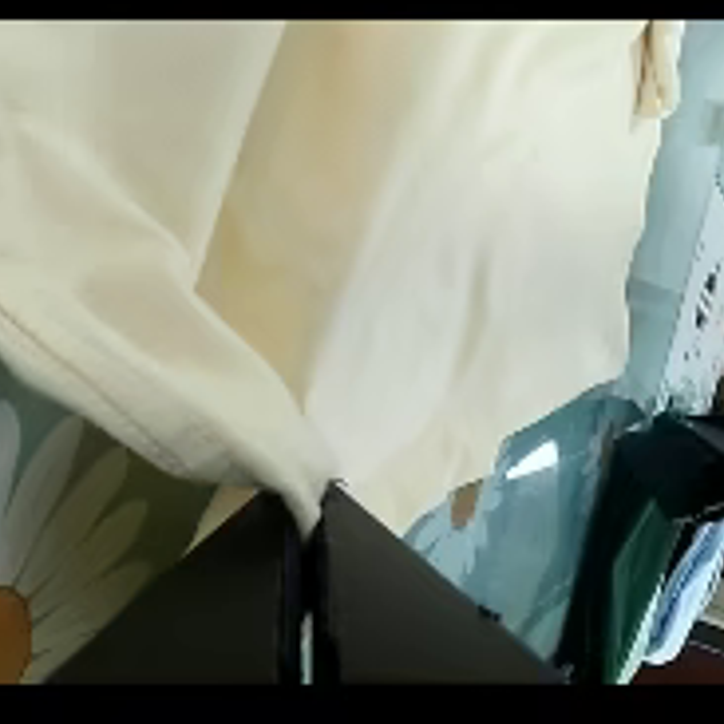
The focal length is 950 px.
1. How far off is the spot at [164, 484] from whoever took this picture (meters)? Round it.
0.26 meters
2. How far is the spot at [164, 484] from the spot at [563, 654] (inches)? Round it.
24 inches
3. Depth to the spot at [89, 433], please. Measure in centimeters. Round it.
23 centimeters
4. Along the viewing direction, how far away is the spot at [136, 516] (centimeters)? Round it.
25 centimeters
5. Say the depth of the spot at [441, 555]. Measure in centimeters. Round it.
48 centimeters
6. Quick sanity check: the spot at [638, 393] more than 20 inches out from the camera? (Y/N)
Y
